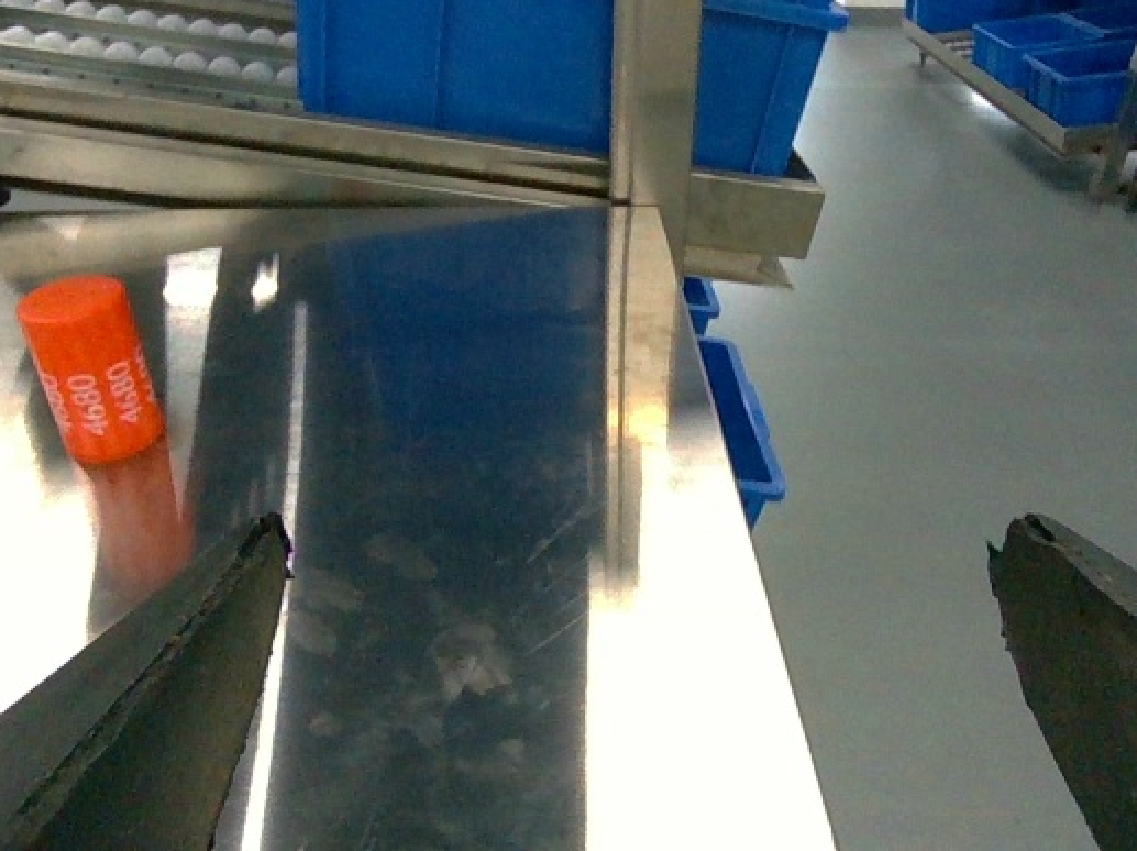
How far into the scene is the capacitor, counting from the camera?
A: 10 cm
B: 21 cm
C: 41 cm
C
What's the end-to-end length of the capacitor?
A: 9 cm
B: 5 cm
A
